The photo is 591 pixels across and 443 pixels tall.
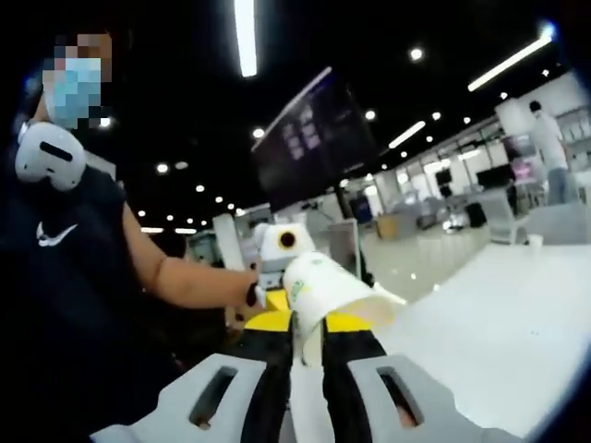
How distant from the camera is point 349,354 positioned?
0.067 meters

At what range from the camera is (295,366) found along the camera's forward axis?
499mm

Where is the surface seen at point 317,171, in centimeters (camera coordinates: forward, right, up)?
(63.7, 4.1, 17.9)

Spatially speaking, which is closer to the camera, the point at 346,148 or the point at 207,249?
the point at 346,148

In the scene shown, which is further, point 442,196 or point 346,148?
point 442,196

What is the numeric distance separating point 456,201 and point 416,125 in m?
2.611

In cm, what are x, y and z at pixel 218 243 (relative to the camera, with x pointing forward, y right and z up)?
(681.6, -324.7, -69.0)

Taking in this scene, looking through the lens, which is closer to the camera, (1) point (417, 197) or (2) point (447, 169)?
(2) point (447, 169)

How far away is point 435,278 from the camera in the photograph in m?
2.413

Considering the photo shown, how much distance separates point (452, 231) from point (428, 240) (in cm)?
79.2

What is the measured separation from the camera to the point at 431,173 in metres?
5.106

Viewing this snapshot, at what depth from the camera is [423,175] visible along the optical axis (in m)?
5.319

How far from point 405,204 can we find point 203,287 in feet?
19.897

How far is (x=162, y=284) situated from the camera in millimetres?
299

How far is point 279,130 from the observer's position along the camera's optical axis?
70.9 centimetres

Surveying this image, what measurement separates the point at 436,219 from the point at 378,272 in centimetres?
308.1

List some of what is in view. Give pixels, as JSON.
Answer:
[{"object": "small white cup", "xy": [534, 241]}]

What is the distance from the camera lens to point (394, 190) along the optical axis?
5785 millimetres
